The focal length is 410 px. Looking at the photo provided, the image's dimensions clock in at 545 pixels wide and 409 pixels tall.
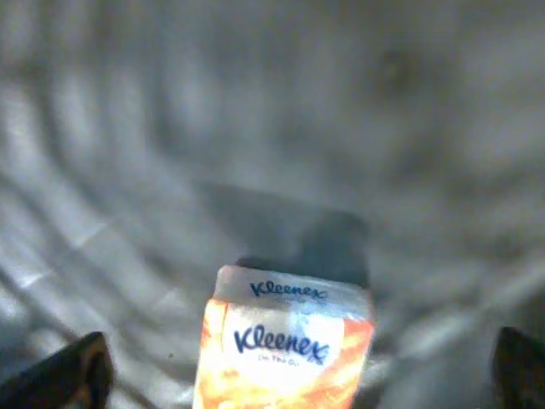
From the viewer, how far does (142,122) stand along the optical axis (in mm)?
135

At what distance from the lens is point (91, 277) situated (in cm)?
15.5

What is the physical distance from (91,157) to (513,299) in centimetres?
15.8

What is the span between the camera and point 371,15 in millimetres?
118

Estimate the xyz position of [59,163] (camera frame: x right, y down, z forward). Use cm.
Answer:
(-7.1, -1.4, 14.2)

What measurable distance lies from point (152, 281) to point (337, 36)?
106 mm

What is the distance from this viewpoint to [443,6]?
0.12 metres

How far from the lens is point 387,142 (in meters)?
0.13

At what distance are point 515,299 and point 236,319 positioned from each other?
0.338ft

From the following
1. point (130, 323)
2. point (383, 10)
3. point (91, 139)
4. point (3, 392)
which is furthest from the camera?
point (130, 323)

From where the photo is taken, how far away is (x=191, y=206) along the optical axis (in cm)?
14.2

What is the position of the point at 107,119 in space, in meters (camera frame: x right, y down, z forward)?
(-0.053, -0.028, 0.136)

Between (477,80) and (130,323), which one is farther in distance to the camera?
(130,323)

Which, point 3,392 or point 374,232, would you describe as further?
point 374,232

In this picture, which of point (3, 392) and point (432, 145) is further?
point (432, 145)

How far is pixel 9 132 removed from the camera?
0.458ft

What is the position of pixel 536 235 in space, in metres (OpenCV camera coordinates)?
(0.093, 0.011, 0.134)

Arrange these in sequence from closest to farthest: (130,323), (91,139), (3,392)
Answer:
(3,392), (91,139), (130,323)

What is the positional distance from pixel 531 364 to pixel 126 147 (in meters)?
0.13

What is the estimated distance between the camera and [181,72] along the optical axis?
0.423ft

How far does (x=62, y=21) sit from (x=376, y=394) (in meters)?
0.17

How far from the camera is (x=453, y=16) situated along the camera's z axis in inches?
4.57
